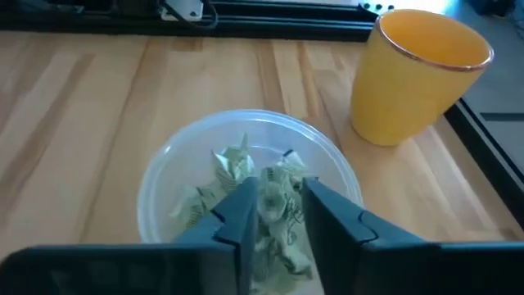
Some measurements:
Pointing the fingers straight at the orange cup calls for a shift of 10.0 cm right and 3.4 cm up.
Pointing the fingers straight at the Stevia sachet calls for a shift of 0.5 cm left and 1.7 cm down.
The forward distance from the fingertips along the gripper's axis to the Stevia sachet is 2.0 cm.
